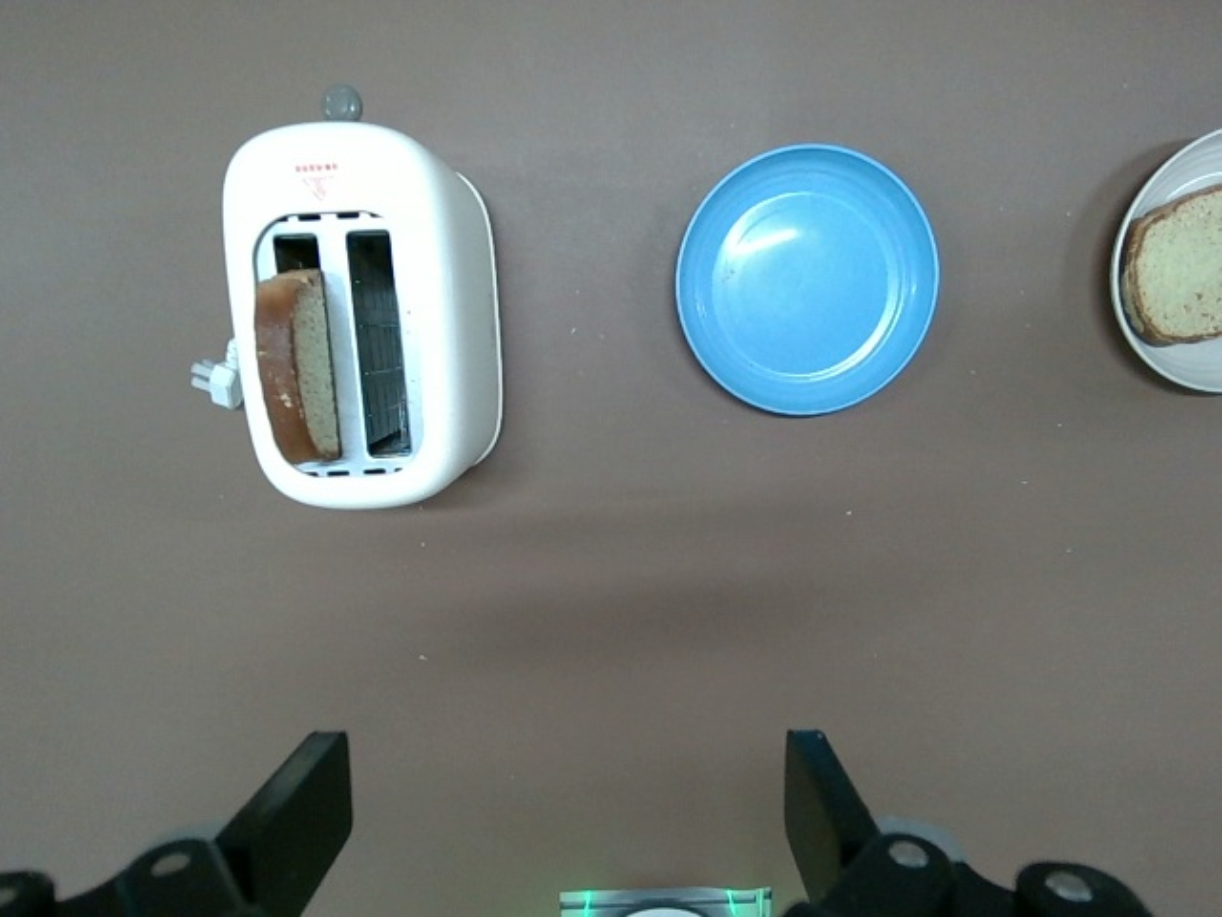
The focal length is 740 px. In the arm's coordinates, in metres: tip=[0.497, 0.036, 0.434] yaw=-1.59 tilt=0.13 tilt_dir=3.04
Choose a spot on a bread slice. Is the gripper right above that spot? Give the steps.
Bread slice: at (291, 304)
Going straight down, the gripper lands at: (609, 427)
Error right in the image ≈ -0.156 m
Error up in the image ≈ 0.100 m
Image right, in the arm's axes = (cos(yaw), sin(yaw)) = (cos(-1.59), sin(-1.59)) = (-0.019, -1.000)
Image up, in the arm's axes = (-sin(yaw), cos(yaw)) = (1.000, -0.019)
Move = error right × image right + error up × image up = -0.156 × (-0.019, -1.000) + 0.100 × (1.000, -0.019) = (0.103, 0.154) m
New position = tip + move = (0.497, 0.036) + (0.103, 0.154) = (0.600, 0.190) m
Distance to move = √(0.103² + 0.154²) = 0.185 m
Lined up (within 0.02 m)? 0.185 ≥ 0.02, so no
